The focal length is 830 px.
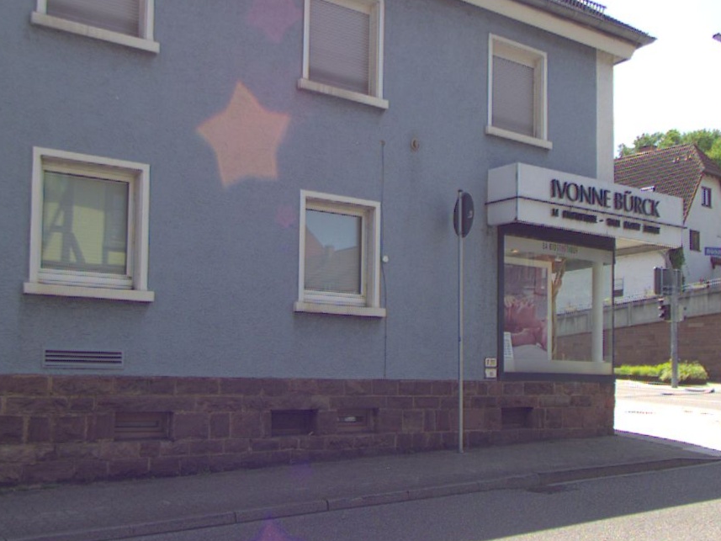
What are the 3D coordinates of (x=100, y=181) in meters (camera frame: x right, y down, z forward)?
(-2.90, -0.96, 9.10)

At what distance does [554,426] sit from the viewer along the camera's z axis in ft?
42.9

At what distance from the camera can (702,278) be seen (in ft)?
141

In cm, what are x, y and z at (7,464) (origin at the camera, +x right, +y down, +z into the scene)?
(-356, 188, 798)

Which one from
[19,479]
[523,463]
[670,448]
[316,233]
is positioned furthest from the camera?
[670,448]

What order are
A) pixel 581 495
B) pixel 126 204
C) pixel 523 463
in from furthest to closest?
pixel 523 463 → pixel 126 204 → pixel 581 495

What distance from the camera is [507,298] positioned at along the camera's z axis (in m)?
13.5

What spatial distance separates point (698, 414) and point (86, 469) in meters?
12.8

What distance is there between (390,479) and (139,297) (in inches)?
132

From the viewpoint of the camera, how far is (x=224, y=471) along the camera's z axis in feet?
30.0

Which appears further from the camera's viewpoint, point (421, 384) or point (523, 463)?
point (421, 384)

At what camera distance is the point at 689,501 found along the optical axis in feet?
26.9

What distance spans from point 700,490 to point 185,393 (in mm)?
5641

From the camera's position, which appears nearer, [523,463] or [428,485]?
[428,485]

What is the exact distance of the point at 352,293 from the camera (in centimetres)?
1109

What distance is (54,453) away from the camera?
27.1 ft

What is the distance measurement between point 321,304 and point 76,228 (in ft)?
10.4

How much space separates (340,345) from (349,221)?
1660 millimetres

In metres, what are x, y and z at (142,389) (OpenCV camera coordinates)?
(-2.41, 1.26, 8.94)

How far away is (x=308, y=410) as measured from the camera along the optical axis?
10.4m

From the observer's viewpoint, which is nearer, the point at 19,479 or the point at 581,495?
the point at 19,479

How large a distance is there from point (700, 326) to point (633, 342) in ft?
12.3

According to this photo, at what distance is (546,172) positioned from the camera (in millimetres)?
12526
